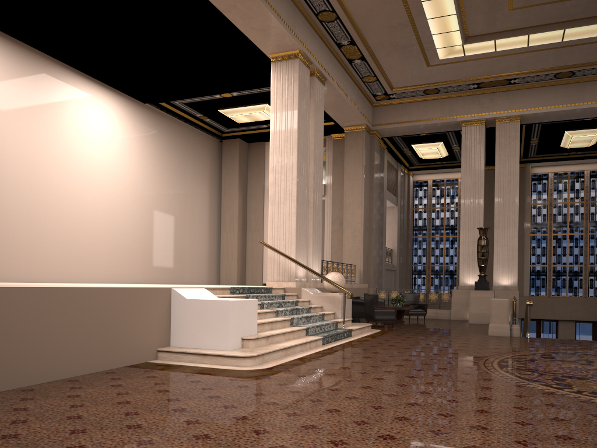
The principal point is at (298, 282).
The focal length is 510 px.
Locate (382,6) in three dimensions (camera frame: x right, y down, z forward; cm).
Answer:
(188, -621, 1152)

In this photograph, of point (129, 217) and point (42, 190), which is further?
point (129, 217)

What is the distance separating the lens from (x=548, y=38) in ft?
42.2

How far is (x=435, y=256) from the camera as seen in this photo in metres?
24.0

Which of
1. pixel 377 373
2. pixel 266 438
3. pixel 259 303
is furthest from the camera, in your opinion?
pixel 259 303

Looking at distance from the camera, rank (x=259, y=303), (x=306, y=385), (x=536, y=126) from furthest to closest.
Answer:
(x=536, y=126) > (x=259, y=303) > (x=306, y=385)

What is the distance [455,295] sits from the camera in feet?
53.4

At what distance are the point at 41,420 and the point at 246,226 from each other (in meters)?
16.0

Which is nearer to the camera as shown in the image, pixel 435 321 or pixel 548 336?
pixel 435 321

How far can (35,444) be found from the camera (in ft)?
10.6

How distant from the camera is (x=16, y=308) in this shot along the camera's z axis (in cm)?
489

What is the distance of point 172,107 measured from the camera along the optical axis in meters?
16.1

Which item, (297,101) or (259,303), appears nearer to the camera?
(259,303)

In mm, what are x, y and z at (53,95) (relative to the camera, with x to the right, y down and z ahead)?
(-5868, -4489, 12295)

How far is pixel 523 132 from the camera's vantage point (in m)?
17.9

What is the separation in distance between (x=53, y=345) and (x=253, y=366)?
2.30 metres

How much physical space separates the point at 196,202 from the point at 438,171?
11.8m

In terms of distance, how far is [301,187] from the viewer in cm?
1194

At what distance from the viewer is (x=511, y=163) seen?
15.9 m

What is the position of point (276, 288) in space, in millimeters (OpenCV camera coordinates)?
(-484, 121, 11380)

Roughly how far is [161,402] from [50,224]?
947 centimetres

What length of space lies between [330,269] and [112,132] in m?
7.13

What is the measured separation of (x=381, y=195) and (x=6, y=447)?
56.9 ft
